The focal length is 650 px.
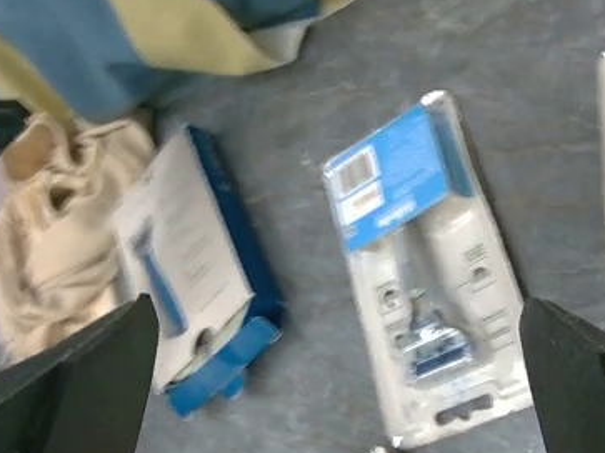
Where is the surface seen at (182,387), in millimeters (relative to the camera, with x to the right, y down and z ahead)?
(-84, 114, 468)

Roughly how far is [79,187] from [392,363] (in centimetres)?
40.1

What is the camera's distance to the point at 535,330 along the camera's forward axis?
137 mm

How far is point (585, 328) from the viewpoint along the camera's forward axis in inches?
4.57

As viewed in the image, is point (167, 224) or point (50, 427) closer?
point (50, 427)

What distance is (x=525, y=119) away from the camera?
36.4 centimetres

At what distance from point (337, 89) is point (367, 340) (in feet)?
0.621

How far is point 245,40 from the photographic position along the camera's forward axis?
47.7cm

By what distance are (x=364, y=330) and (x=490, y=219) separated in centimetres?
10.7

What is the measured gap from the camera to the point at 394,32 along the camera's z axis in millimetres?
453

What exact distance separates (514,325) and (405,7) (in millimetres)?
239

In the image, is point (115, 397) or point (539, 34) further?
point (539, 34)

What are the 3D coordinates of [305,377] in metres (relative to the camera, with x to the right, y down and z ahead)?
(0.003, 0.099, 0.430)

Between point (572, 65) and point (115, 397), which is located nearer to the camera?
point (115, 397)

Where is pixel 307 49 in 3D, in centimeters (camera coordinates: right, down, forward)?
(0.5, -14.0, 51.4)

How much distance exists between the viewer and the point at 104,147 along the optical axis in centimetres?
64.6

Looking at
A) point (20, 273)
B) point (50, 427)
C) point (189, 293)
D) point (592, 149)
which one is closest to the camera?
point (50, 427)

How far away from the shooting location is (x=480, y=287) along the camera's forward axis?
356 millimetres

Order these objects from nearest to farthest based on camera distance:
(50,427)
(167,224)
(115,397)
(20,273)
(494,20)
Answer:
1. (50,427)
2. (115,397)
3. (494,20)
4. (167,224)
5. (20,273)

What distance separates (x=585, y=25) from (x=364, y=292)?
0.204 meters

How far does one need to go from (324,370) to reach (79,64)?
0.347 m

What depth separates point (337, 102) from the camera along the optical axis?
1.559ft

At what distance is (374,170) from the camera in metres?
0.409
